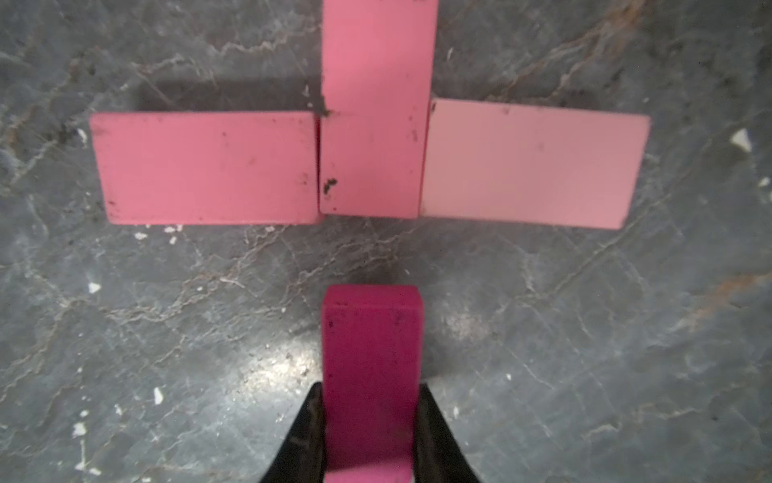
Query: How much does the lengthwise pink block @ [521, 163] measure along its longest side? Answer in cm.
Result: 6.0 centimeters
